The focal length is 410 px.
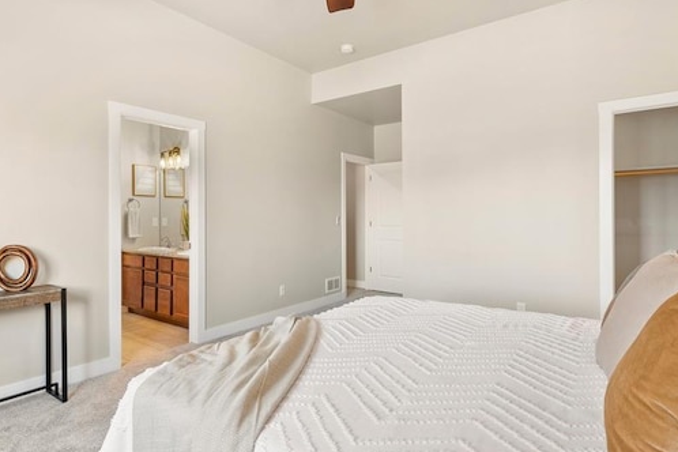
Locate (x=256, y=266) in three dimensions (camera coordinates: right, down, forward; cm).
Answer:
(-86, 41, 418)

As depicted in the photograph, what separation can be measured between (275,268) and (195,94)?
1947 millimetres

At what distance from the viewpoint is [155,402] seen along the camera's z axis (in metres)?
1.18

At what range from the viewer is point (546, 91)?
3463mm

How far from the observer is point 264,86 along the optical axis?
13.8 ft

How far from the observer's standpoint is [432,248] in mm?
4063

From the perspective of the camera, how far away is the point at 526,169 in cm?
359

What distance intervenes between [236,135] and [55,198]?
171 centimetres

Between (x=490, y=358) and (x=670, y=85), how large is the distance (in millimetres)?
2792

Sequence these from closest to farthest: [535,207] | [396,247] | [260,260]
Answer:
1. [535,207]
2. [260,260]
3. [396,247]

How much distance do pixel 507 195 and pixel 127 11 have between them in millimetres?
3477

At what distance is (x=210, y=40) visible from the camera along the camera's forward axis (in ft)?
11.8

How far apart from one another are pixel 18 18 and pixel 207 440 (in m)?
2.88

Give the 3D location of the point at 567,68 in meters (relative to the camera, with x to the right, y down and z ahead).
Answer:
(1.86, -1.30, 3.37)

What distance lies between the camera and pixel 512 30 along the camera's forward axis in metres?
3.57

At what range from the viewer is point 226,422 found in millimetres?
1056

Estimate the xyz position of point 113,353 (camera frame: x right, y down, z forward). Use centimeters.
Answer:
(-170, 95, 302)

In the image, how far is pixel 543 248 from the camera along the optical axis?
3.52m

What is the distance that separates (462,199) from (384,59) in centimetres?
172

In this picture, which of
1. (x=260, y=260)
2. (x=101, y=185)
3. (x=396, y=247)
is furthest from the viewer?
(x=396, y=247)

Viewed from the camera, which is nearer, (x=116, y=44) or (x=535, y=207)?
(x=116, y=44)

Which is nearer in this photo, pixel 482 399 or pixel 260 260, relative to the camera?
pixel 482 399

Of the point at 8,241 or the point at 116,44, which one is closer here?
the point at 8,241
